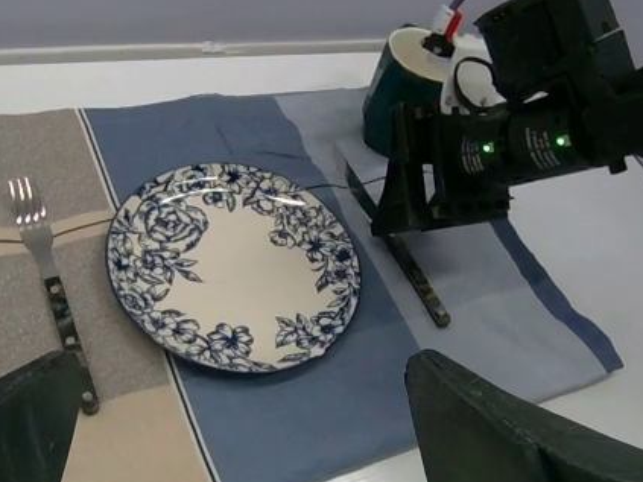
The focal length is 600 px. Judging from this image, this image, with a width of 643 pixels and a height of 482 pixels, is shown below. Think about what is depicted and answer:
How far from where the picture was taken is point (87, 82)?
1.974 ft

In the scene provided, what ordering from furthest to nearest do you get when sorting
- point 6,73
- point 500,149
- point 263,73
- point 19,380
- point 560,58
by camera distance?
1. point 263,73
2. point 6,73
3. point 500,149
4. point 560,58
5. point 19,380

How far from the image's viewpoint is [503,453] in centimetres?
9.2

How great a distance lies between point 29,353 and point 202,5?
17.24 inches

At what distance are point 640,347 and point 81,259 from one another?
0.525 m

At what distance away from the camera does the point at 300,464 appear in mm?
415

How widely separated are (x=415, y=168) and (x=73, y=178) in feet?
0.963

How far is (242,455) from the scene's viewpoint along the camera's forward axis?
40.6cm

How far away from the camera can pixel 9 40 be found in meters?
0.606

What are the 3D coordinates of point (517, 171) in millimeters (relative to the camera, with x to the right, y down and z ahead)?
(135, -48, 431)

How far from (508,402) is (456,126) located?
15.23 inches

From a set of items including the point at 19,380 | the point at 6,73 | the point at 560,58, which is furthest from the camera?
the point at 6,73

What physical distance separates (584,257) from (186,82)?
1.515 feet

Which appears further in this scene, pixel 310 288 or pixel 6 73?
pixel 6 73

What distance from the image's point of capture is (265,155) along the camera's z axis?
23.44 inches

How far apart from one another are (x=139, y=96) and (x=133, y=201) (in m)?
0.161

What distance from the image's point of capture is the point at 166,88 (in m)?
0.629

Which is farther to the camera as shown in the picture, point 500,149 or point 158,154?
point 158,154

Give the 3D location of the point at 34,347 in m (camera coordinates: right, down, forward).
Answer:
(-0.209, 0.077, 0.409)

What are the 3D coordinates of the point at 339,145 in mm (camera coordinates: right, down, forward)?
(18, -99, 640)

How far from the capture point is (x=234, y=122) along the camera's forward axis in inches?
24.16

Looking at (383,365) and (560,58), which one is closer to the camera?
(560,58)

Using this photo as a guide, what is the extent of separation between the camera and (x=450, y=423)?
0.119m
